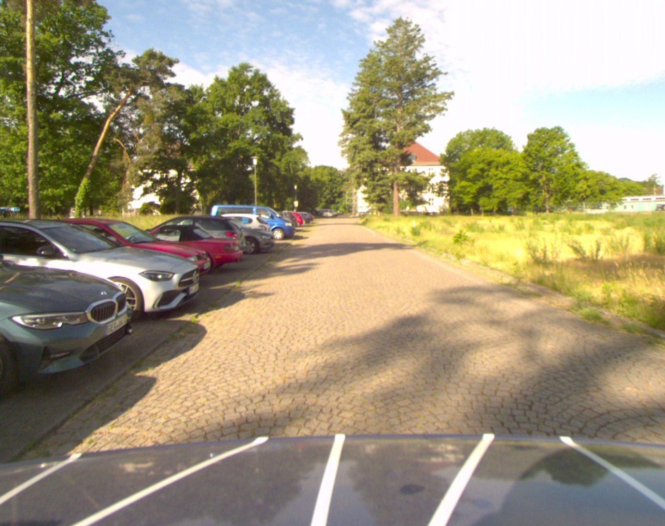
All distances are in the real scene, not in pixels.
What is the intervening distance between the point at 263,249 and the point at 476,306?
1031cm

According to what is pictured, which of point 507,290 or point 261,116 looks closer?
point 507,290

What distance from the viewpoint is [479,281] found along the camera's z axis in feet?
33.9

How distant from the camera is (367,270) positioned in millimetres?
11864

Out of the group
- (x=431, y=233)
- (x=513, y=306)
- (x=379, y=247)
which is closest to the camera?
(x=513, y=306)

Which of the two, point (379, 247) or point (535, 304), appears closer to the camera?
point (535, 304)

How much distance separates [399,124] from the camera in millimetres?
63092

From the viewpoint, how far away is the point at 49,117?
4302 cm

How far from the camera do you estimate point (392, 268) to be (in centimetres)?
1221

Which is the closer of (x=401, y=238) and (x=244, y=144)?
(x=401, y=238)

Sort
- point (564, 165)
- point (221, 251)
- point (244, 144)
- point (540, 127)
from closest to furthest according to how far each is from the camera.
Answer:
point (221, 251) < point (564, 165) < point (540, 127) < point (244, 144)

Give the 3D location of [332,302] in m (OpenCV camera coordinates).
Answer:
(0.03, 0.68, 7.95)

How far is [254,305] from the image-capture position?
8.13m

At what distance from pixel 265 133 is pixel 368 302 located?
6559cm

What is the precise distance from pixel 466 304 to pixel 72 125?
166 feet

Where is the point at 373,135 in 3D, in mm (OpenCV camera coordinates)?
(6256, -18754, 62796)

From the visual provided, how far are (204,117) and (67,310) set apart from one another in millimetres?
59157

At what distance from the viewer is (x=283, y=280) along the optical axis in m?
10.8

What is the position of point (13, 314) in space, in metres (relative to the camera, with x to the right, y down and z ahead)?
(-2.80, 0.44, 4.02)

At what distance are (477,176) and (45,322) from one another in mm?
72061

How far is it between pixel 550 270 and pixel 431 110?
2053 inches

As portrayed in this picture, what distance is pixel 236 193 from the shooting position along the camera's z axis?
6941 cm

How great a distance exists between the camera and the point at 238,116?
68.3 metres
